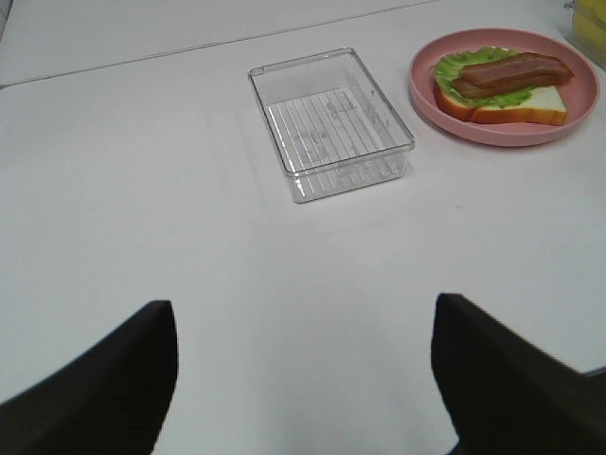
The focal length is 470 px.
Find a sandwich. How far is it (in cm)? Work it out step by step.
Location: (489, 84)
Endpoints: (435, 83), (556, 87)
Size in the image = sqrt((556 - 435)**2 + (87 - 83)**2) = 121 px
True size ~ 13.3 cm
Distance = focal length * true size / size in the image = 470 * 13.3 / 121 = 51.7 cm
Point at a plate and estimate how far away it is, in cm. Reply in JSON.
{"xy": [579, 94], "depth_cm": 54.0}
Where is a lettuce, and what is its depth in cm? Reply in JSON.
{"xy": [451, 63], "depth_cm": 57.3}
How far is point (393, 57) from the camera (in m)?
0.64
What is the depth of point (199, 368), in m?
0.37
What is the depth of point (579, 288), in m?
0.40
